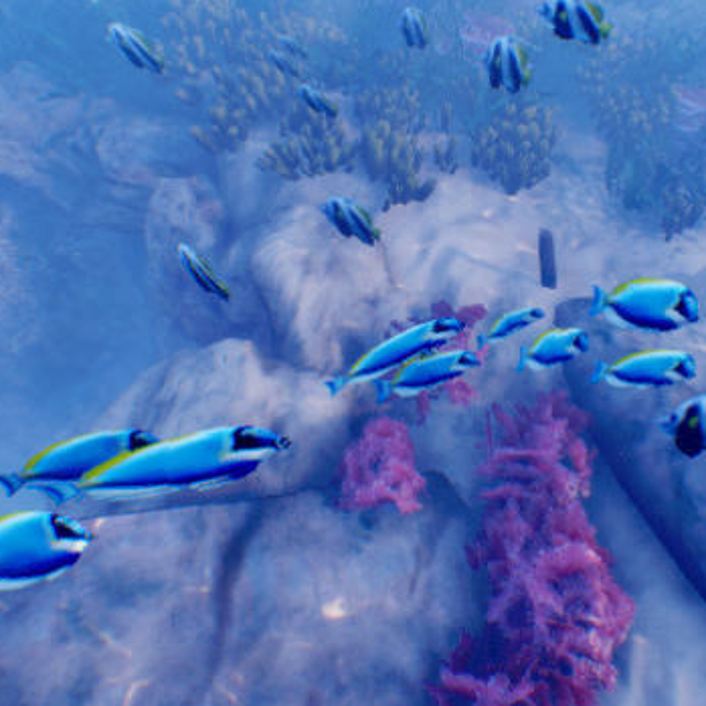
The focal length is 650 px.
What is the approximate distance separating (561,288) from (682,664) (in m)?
4.68

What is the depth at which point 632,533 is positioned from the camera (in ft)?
21.5

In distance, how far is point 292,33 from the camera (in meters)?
11.5

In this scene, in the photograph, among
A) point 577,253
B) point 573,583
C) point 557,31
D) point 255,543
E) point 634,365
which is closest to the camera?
point 634,365

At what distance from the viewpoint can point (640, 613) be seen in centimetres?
601

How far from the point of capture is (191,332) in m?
10.8

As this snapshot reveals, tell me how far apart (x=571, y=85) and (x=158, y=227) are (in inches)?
302

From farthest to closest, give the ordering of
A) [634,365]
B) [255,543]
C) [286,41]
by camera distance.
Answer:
[286,41]
[255,543]
[634,365]

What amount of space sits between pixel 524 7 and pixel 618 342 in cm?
797

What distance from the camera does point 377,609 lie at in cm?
608

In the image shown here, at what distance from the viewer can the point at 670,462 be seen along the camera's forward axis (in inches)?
252

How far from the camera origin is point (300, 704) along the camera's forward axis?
5.49 meters

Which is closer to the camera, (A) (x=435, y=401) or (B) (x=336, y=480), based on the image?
(B) (x=336, y=480)

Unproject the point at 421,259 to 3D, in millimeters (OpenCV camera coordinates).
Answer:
(978, -1305, 8808)

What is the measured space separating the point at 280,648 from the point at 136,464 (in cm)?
381

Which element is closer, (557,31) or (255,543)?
(557,31)

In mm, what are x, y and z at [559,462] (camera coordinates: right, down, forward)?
(2117, 1085, 6544)

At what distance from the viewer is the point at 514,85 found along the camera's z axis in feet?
19.8

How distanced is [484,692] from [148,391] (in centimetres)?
520

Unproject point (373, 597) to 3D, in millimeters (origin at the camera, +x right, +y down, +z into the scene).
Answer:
(239, 2109, 6156)

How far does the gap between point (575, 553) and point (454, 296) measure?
376 cm

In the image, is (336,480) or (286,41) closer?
(336,480)

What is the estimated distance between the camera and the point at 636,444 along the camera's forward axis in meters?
6.77
